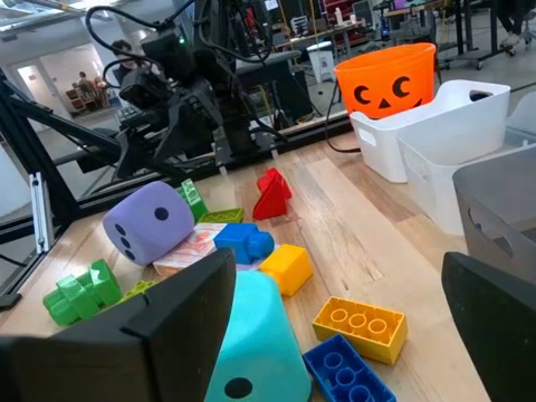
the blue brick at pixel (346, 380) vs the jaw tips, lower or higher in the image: Lower
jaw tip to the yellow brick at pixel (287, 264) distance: 241 mm
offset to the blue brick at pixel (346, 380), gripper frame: Right by 15 mm, down by 133 mm, forward by 84 mm
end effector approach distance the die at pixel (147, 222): 297 mm
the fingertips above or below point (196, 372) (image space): Above
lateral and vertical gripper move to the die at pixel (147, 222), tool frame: Left by 199 mm, down by 116 mm
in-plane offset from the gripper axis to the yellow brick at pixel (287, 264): Left by 30 mm, down by 119 mm
